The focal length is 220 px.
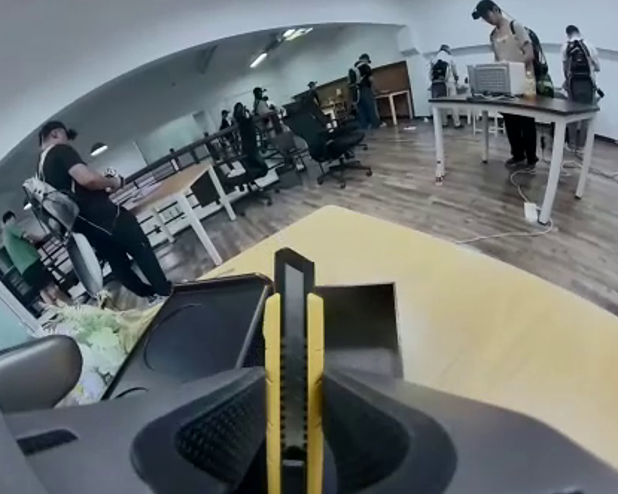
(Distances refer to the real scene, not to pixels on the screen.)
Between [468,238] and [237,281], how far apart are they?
1.513m

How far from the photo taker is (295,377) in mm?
87

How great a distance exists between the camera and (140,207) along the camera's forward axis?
1.360 m

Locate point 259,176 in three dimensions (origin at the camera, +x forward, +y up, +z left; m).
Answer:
(2.498, 0.814, 0.554)

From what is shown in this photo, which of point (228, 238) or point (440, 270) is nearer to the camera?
point (440, 270)

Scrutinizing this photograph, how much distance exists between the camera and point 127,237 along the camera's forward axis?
3.863 ft

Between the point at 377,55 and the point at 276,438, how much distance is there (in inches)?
248.43

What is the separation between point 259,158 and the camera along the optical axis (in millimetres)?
2440

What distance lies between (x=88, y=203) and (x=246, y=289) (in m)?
1.460

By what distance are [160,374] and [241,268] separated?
0.242 meters

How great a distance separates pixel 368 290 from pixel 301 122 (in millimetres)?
2686

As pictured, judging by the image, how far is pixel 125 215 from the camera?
1179 millimetres

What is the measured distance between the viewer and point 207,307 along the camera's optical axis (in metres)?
0.210

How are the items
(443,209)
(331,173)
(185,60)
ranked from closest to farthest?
(443,209) < (331,173) < (185,60)

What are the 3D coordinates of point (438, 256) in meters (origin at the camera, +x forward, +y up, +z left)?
(0.284, -0.012, -0.174)

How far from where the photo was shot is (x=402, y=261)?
29.6cm

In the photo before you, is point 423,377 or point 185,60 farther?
point 185,60

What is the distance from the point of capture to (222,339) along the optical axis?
172 millimetres

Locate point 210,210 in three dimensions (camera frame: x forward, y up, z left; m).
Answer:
(2.909, 0.510, 1.334)

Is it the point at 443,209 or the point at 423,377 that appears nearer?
the point at 423,377

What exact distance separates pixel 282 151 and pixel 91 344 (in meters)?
3.087

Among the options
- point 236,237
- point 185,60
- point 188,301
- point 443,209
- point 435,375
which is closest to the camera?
point 435,375

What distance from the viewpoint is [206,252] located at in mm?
2059
